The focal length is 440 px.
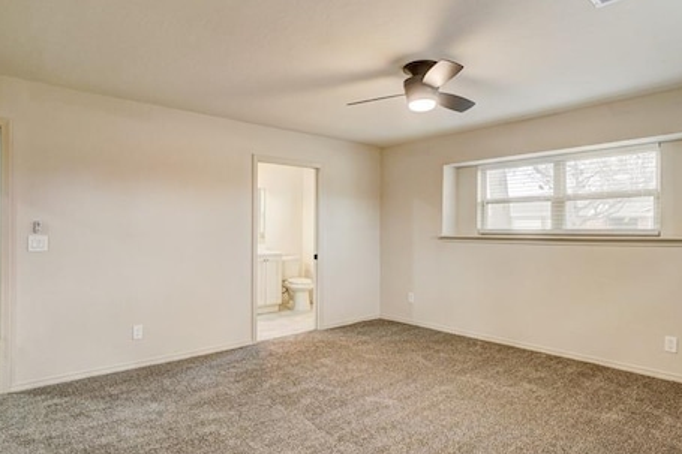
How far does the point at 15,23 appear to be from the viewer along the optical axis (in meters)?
2.43

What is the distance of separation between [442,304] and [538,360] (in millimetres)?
1336

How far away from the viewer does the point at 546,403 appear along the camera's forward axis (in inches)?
124

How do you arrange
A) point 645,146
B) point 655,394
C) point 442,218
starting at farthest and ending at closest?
point 442,218 → point 645,146 → point 655,394

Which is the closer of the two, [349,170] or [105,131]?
[105,131]

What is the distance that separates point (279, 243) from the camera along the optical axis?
7.11 meters

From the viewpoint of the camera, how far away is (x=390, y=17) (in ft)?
7.85

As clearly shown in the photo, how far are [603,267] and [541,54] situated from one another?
7.04 feet

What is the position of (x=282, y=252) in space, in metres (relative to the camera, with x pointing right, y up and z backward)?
(-0.95, -0.41, -7.06)

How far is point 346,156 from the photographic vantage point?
5.62 meters

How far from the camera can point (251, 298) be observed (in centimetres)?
465

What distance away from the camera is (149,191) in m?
3.95

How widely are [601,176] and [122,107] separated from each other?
4.42 meters

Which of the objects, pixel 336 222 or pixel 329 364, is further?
pixel 336 222

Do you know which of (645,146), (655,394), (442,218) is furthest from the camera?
(442,218)

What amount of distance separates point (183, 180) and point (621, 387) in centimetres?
412

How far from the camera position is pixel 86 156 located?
361 centimetres

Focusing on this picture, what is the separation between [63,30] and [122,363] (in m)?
2.65

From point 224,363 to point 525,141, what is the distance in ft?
12.0

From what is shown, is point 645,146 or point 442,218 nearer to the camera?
point 645,146

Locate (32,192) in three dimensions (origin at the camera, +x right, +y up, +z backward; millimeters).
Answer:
(-2383, 265, -3346)

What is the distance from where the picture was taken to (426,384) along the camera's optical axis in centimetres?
351

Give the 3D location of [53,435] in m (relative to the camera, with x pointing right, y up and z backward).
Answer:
(-1.72, -1.24, -2.56)
